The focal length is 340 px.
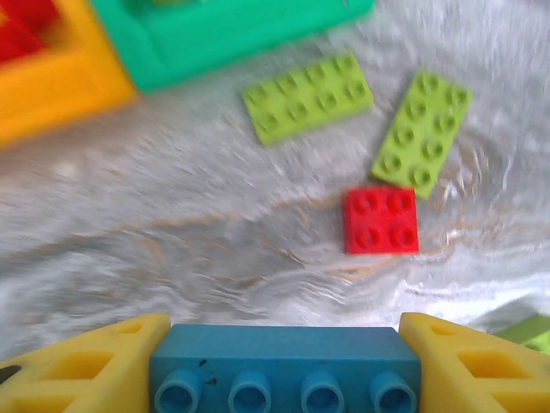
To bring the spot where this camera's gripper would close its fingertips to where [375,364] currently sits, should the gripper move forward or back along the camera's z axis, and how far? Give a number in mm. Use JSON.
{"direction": "back", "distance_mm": 21}

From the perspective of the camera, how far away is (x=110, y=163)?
0.599ft

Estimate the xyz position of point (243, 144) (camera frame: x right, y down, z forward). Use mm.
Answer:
(-19, -34, 183)

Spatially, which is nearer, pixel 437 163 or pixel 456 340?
pixel 456 340

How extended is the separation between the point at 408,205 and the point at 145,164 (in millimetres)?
138

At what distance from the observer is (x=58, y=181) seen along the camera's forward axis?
181 mm

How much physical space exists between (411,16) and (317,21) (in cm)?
7.1

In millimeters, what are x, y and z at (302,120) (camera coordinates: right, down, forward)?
(12, -45, 175)

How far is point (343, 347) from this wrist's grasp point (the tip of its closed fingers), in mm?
21

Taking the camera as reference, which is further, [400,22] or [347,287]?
[400,22]

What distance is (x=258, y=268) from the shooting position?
0.174 meters

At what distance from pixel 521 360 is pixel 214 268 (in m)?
0.135

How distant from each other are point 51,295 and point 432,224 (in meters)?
0.202

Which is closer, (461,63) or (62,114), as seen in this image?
(62,114)

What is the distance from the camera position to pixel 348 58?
178mm

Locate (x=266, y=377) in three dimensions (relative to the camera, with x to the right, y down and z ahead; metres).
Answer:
(-0.003, 0.036, 0.071)

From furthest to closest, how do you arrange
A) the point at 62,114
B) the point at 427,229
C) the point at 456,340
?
1. the point at 427,229
2. the point at 62,114
3. the point at 456,340

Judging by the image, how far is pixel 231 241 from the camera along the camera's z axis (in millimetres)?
176

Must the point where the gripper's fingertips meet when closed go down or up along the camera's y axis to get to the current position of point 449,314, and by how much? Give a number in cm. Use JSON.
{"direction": "down", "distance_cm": 2.0}

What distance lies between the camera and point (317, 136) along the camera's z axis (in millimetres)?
184

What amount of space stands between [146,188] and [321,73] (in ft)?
0.365

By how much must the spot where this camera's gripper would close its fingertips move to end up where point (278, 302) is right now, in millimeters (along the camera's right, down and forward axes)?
(-2, 13, 79)

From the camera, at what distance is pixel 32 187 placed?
0.181 metres

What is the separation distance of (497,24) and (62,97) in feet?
0.767

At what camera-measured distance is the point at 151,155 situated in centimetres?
18.3

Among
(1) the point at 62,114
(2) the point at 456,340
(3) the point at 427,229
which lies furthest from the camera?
(3) the point at 427,229

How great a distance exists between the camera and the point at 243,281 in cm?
17.3
